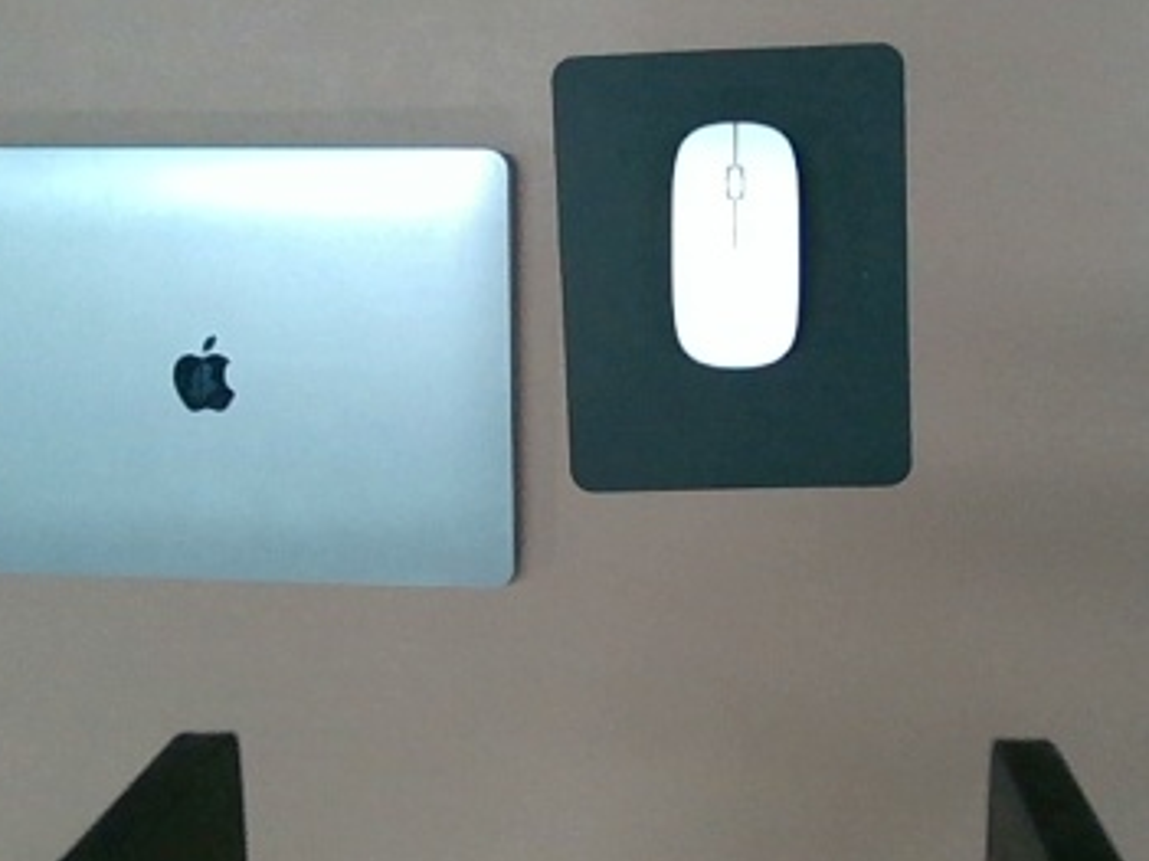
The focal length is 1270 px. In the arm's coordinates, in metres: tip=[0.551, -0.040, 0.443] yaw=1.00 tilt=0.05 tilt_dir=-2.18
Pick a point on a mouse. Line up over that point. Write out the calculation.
Mouse: at (738, 178)
Spot straight below the gripper: (723, 374)
Gap right in the picture ~ 0.009 m
Gap up in the picture ~ 0.093 m
Picture right, in the arm's axes = (cos(yaw), sin(yaw)) = (cos(1.00), sin(1.00)) = (0.540, 0.841)
Picture up, in the arm's axes = (-sin(yaw), cos(yaw)) = (-0.841, 0.540)
Move = gap right * picture right + gap up * picture up = 0.009 * (0.540, 0.841) + 0.093 * (-0.841, 0.540) = (-0.073, 0.058) m
Target = tip + move = (0.551, -0.040) + (-0.073, 0.058) = (0.478, 0.018) m
Distance to move = sqrt((-0.073)**2 + 0.058**2) = 0.093 m
Lined up before moving (within 0.02 m)? 0.093 >= 0.02, so no
